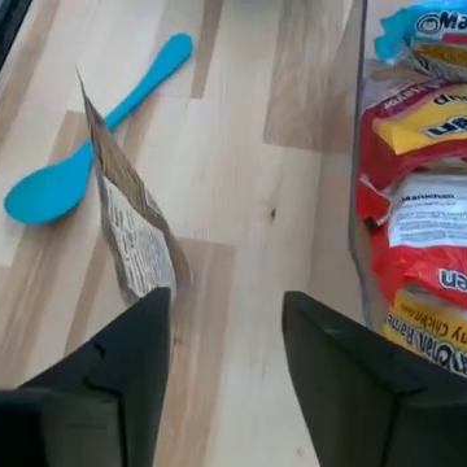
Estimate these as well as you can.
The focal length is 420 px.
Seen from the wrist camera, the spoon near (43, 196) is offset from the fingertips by 95 mm to the left.
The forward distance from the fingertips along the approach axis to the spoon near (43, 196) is 141 mm.
